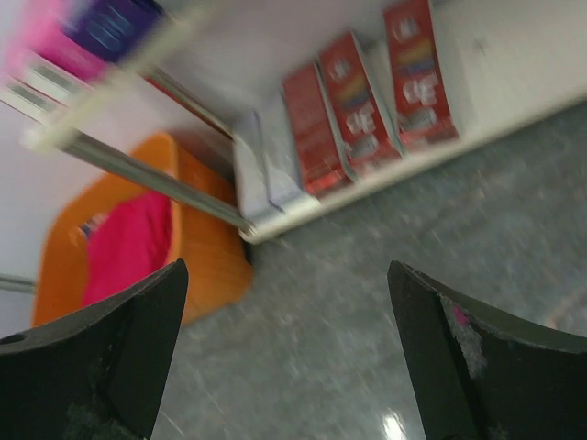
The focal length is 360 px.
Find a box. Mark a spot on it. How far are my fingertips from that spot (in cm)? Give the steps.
Where the fingertips would meet: at (287, 270), depth: about 14.9 cm
Box: at (363, 119), depth: about 41.6 cm
Ahead = object depth - fingertip depth = 41.6 - 14.9 = 26.7 cm
Right of the fingertips: about 8.5 cm
Down from the fingertips: about -13.9 cm
Total distance = sqrt(ahead^2 + right^2 + down^2) = sqrt(26.7^2 + 8.5^2 + (-13.9)^2) = 31.3 cm
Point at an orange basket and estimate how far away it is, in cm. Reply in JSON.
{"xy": [206, 242], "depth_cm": 49.1}
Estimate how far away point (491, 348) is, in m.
0.07
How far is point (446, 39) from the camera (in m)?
0.42
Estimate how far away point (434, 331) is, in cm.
10.4
